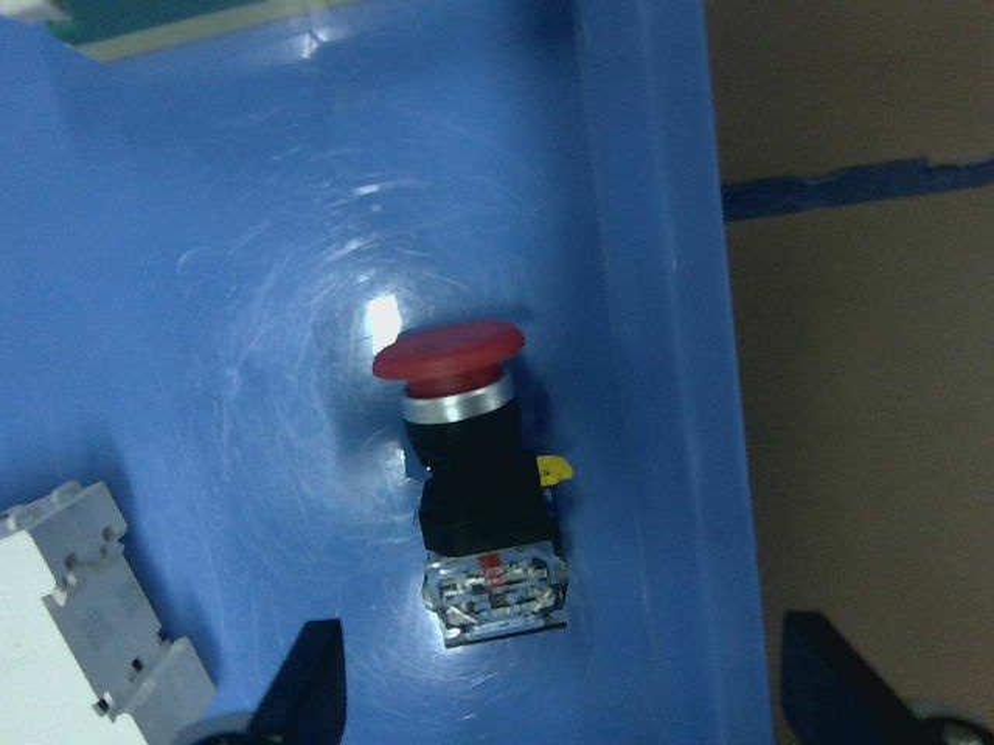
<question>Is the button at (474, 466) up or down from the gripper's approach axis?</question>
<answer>up</answer>
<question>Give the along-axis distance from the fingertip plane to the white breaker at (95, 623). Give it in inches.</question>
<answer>1.1 inches</answer>
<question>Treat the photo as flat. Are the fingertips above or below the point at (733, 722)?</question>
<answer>above</answer>
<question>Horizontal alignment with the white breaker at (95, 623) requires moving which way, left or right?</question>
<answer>left</answer>
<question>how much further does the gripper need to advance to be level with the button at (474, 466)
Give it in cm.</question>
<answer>2.4 centimeters</answer>
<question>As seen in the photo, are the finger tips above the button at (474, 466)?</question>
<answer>no</answer>
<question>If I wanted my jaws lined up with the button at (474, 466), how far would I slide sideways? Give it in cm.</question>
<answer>left by 1.9 centimeters</answer>
